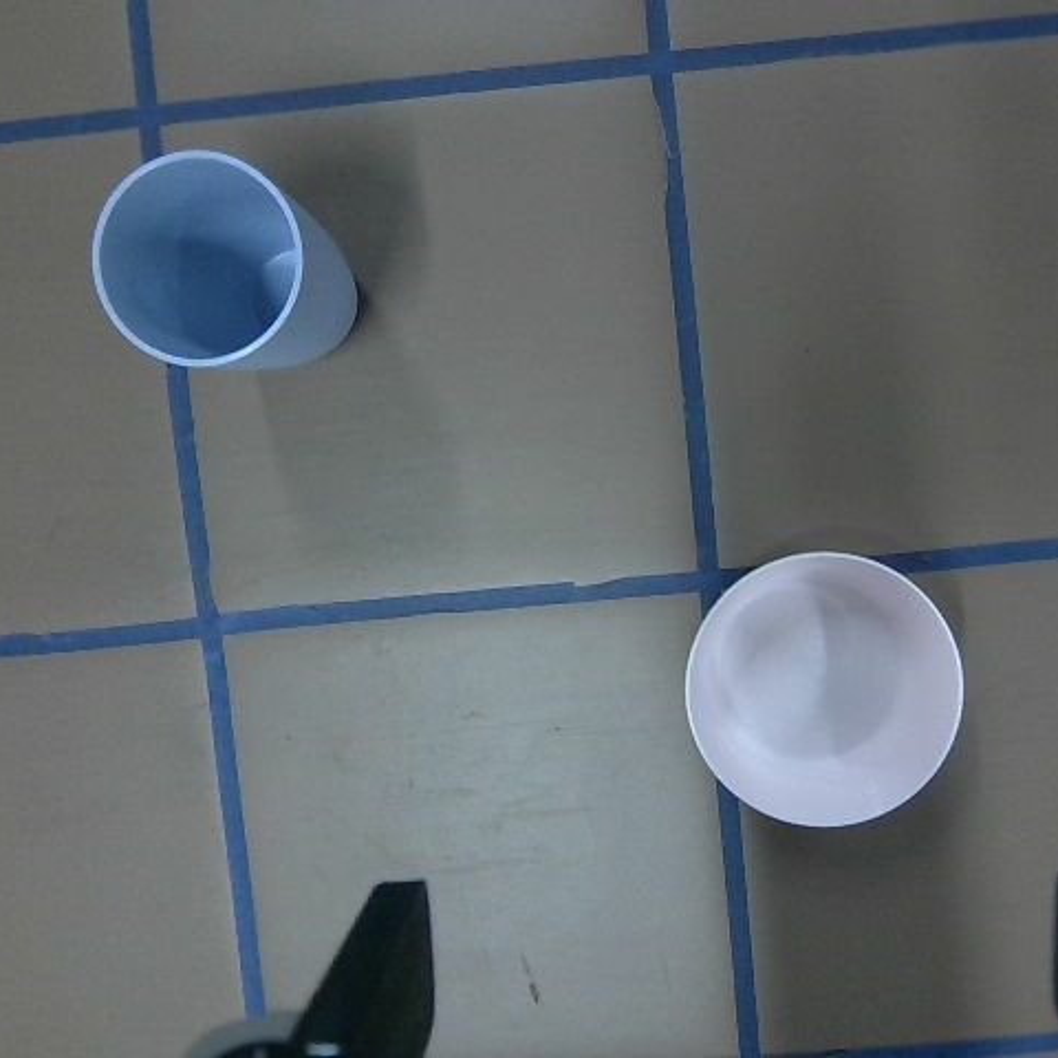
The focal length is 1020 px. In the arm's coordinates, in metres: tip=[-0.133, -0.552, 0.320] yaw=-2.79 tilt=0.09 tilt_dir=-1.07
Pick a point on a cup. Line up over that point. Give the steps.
Cup: pixel (217, 274)
Spot straight below the gripper: (699, 649)
Gap right in the picture: about -0.210 m
Gap up in the picture: about 0.170 m
Picture right, in the arm's axes = (cos(yaw), sin(yaw)) = (cos(-2.79), sin(-2.79)) = (-0.939, -0.344)
Picture up, in the arm's axes = (-sin(yaw), cos(yaw)) = (0.344, -0.939)
Move = gap right * picture right + gap up * picture up = -0.210 * (-0.939, -0.344) + 0.170 * (0.344, -0.939) = (0.256, -0.087) m
Goal = tip + move = (-0.133, -0.552) + (0.256, -0.087) = (0.123, -0.639) m
Distance to move = sqrt(0.256^2 + (-0.087)^2) = 0.270 m
Already lined up (within 0.02 m)? 0.270 >= 0.02, so no
